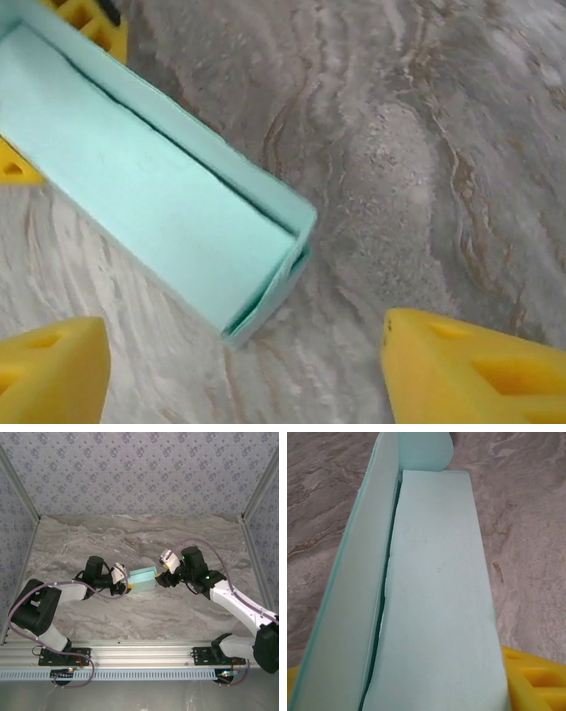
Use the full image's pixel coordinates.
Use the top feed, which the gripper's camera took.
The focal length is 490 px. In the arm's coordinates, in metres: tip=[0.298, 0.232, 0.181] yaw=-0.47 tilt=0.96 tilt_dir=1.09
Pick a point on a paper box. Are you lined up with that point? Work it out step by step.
Paper box: pixel (140, 190)
Where the gripper would land if lowered vertically: (239, 392)
Gap right in the picture ≈ -0.035 m
Gap up in the picture ≈ 0.058 m
Picture right, in the arm's axes = (cos(yaw), sin(yaw)) = (cos(-0.47), sin(-0.47)) = (0.892, -0.453)
Picture up, in the arm's axes = (-sin(yaw), cos(yaw)) = (0.453, 0.892)
Move = gap right · picture right + gap up · picture up = -0.035 · (0.892, -0.453) + 0.058 · (0.453, 0.892) = (-0.005, 0.068) m
Goal = tip + move = (0.298, 0.232) + (-0.005, 0.068) = (0.293, 0.300) m
Length of the move = √((-0.005)² + 0.068²) = 0.068 m
Lined up (within 0.02 m)? 0.068 ≥ 0.02, so no
